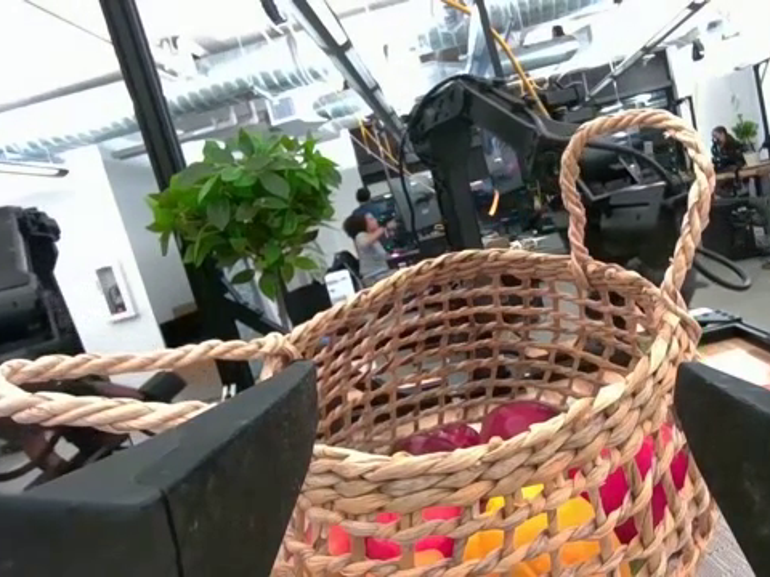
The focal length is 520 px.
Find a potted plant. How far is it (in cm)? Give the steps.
Pixel: (252, 202)
Opposite edges: (160, 192), (324, 224)
Apparent size = √((324 - 160)² + (224 - 192)²) = 167 px
Real size ≈ 19.1 cm
Depth = focal length × real size / apparent size = 520 × 19.1 / 167 = 59.5 cm
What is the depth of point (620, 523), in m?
0.221
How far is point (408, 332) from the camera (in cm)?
45.7
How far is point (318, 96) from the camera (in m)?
5.065
